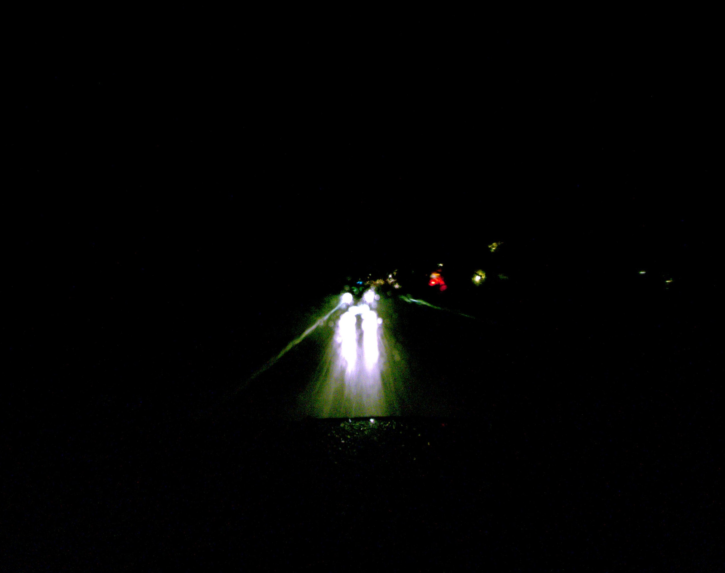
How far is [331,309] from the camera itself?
17.5 metres

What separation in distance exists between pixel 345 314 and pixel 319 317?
2.65m

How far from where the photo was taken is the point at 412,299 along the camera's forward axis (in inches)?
944

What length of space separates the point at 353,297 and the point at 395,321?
17.6 ft

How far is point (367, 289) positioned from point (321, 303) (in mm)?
3727

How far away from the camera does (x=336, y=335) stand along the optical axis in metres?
8.77

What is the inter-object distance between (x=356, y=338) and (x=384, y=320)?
4.16m

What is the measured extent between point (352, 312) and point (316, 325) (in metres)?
5.78

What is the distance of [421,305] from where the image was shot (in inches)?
733

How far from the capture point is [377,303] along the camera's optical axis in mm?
22267

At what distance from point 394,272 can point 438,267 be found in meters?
40.7

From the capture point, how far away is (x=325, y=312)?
15.4m

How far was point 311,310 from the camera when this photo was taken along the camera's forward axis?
1512 cm

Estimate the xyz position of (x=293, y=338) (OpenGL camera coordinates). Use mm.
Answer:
(-2085, -1459, -7571)

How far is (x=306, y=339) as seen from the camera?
8.39 meters

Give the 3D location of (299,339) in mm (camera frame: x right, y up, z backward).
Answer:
(-1958, -1533, -7743)

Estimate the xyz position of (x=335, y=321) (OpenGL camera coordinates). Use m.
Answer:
(-1.38, -1.56, -12.32)

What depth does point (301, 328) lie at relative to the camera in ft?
32.1
